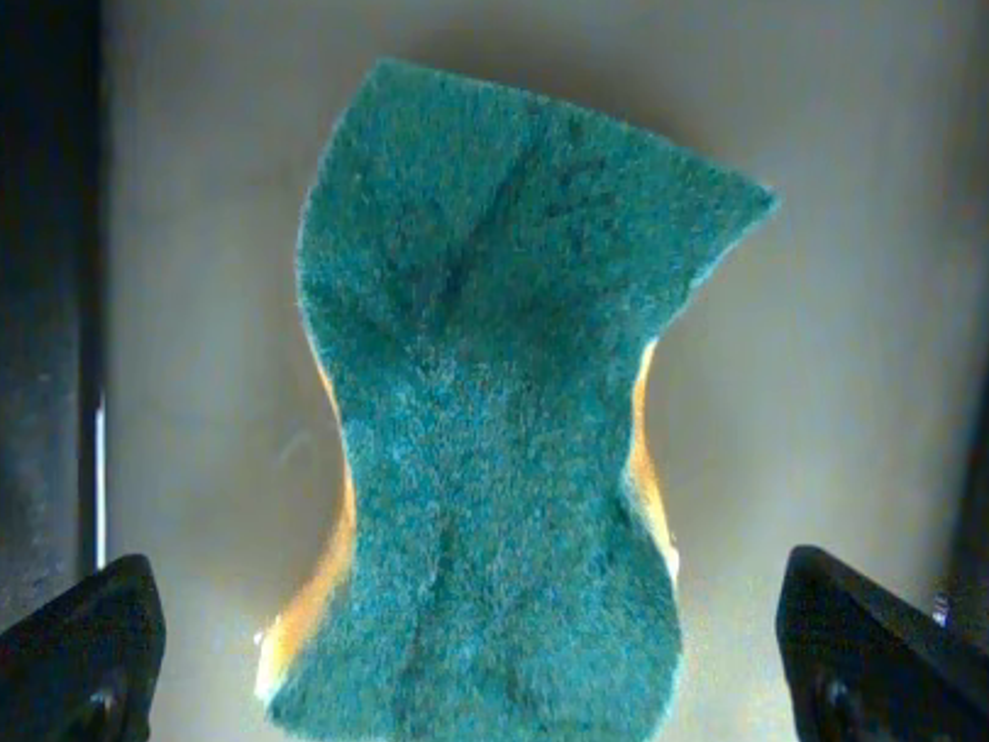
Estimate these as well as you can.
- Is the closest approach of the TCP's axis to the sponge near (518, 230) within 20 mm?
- No.
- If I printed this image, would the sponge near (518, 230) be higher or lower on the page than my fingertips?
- Higher.
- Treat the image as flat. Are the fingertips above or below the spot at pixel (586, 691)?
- Above.
